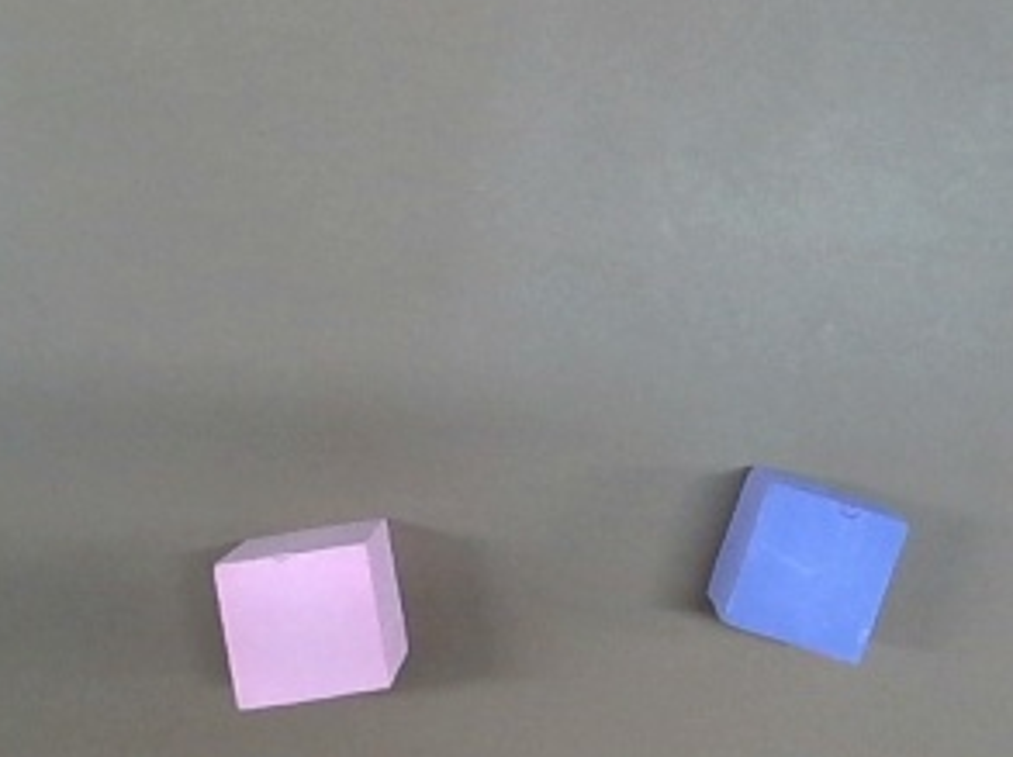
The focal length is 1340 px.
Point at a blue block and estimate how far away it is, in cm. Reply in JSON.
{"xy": [807, 558], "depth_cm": 51.9}
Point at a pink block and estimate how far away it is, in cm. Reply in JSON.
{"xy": [309, 599], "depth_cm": 52.3}
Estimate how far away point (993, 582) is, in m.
0.580
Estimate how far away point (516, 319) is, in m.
0.571
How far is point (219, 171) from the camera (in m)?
0.565
